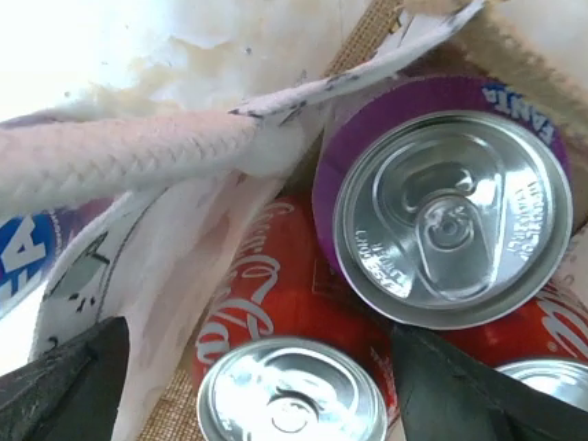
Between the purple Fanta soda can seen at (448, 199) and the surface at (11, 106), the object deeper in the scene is the surface at (11, 106).
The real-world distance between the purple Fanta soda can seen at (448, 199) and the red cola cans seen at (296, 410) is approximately 6.8 centimetres.
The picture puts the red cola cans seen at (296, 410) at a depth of 14.2 centimetres.
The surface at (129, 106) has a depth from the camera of 24.0 centimetres.
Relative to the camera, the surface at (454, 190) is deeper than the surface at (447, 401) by 2.2 centimetres.
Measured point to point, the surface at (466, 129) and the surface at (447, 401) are 5.8 centimetres apart.
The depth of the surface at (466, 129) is 12.0 centimetres.
